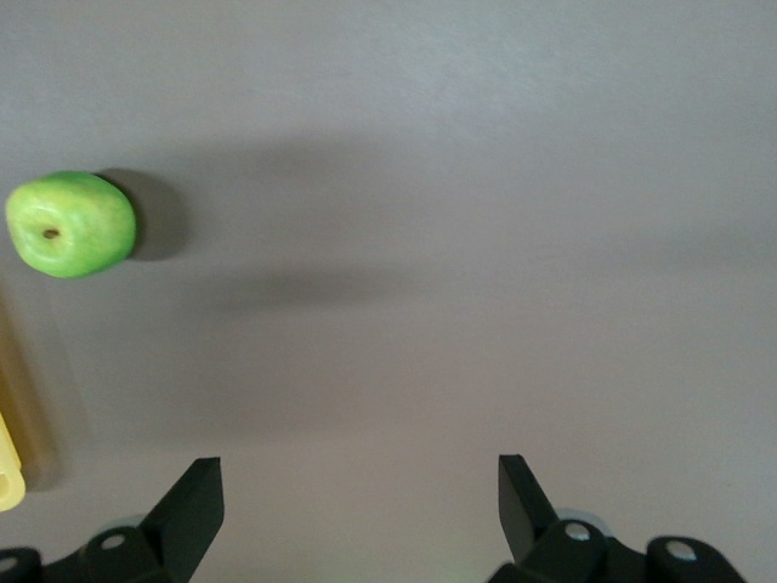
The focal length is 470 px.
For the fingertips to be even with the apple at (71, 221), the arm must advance 0.18 m.
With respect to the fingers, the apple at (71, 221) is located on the left.
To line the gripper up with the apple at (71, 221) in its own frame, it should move 0.22 m left and 0.09 m up.
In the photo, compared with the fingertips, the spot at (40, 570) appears lower.
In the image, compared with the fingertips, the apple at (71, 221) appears higher.
